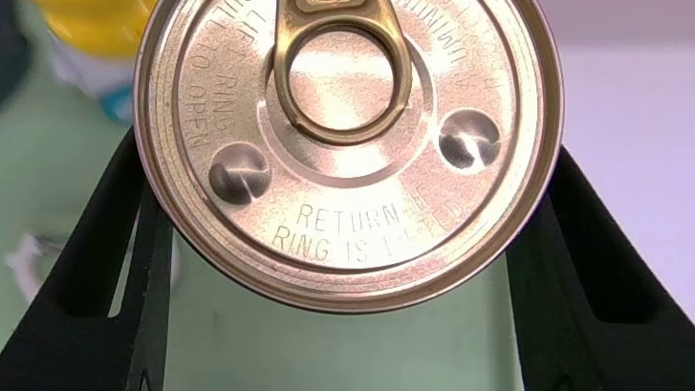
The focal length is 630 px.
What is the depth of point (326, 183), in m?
0.099
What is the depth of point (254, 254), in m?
0.098
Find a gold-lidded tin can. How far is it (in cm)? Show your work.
Pixel: (350, 99)
Edge pixels: (134, 102), (562, 102)
Apparent size = 562 − 134 = 428 px
True size ≈ 7.1 cm
Distance = focal length × true size / apparent size = 630 × 7.1 / 428 = 10.5 cm
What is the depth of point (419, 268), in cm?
9.7
